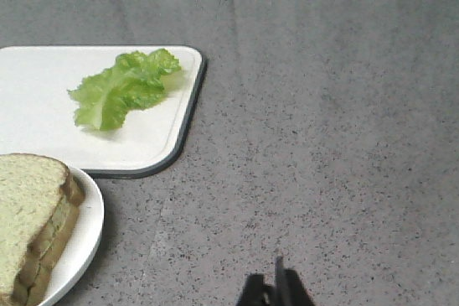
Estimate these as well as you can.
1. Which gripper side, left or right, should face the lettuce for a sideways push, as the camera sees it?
Left.
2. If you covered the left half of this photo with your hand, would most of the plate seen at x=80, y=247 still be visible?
No.
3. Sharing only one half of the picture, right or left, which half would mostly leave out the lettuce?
Right.
